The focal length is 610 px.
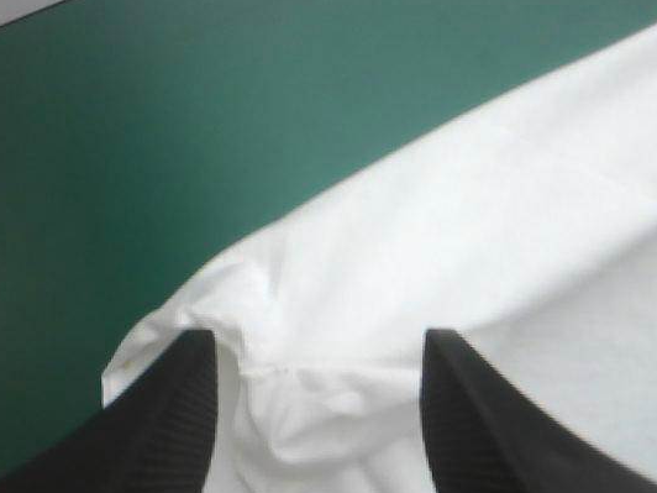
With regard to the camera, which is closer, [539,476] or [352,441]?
[539,476]

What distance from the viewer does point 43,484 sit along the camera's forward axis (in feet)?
0.23

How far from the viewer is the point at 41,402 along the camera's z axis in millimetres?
281

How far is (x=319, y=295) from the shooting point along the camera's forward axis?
28.2 centimetres

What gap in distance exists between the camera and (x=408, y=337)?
0.28 metres

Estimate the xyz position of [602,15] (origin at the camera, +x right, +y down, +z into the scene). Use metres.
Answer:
(0.148, -0.126, 0.331)

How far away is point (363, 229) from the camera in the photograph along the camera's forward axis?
29.3 cm

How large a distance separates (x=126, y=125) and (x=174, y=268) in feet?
0.28

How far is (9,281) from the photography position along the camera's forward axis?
29.8 cm

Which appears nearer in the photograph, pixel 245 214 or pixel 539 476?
pixel 539 476

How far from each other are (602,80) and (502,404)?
0.28 meters

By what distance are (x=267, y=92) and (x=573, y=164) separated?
0.16 meters

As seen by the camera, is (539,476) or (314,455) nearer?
(539,476)

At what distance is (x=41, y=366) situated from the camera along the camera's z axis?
286 millimetres

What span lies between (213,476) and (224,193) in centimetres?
13.1

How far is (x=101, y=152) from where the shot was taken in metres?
0.32

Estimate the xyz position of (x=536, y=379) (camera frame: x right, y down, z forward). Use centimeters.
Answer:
(9.2, 5.9, 27.9)

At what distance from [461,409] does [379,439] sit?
18.7 centimetres

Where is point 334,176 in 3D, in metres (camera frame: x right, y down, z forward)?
(0.003, -0.036, 0.308)

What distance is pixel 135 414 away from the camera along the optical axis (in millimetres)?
86

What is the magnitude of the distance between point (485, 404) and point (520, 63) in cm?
27.5
